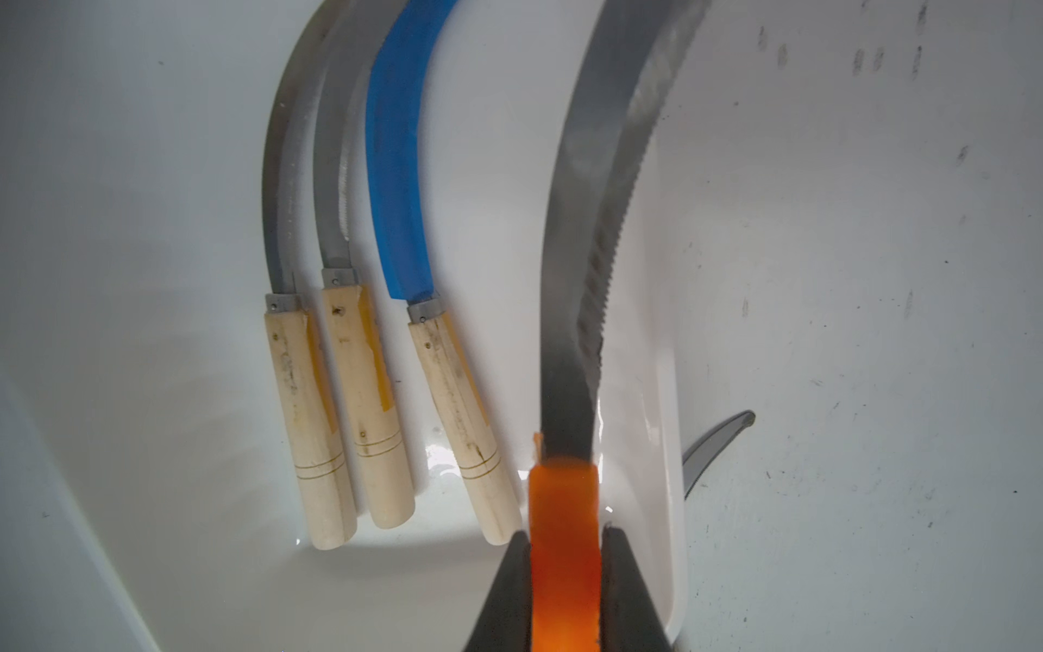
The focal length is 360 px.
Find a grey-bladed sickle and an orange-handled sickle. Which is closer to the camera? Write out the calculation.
Grey-bladed sickle: pixel (704, 451), depth ~ 23.0 cm
Orange-handled sickle: pixel (563, 478), depth ~ 7.9 cm
Depths: 7.9 < 23.0
Closer: orange-handled sickle
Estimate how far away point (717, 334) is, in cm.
21.6
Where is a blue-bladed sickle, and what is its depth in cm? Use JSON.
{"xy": [400, 66], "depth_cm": 17.0}
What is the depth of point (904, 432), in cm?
23.4
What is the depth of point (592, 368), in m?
0.074
